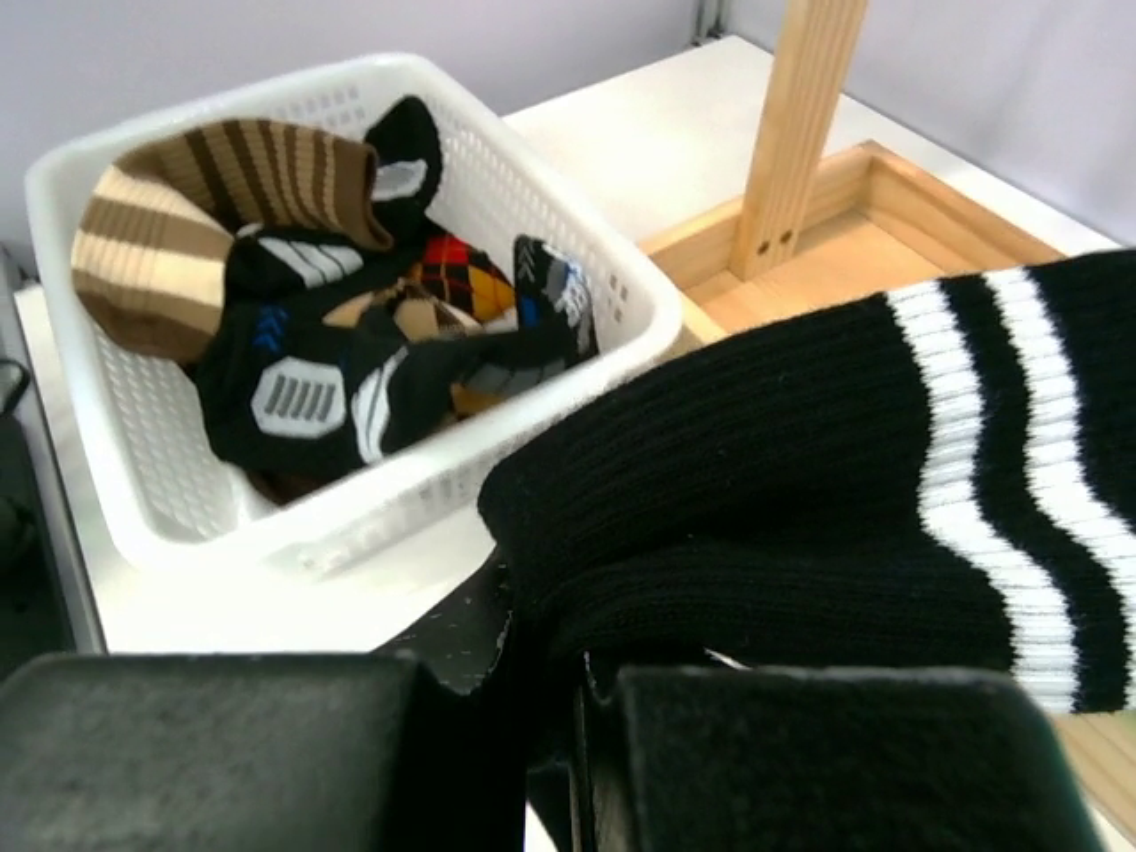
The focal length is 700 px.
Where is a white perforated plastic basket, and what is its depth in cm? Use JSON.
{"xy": [180, 506], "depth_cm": 30.3}
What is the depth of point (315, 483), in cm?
36.4
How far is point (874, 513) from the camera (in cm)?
8.6
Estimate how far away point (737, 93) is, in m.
0.657
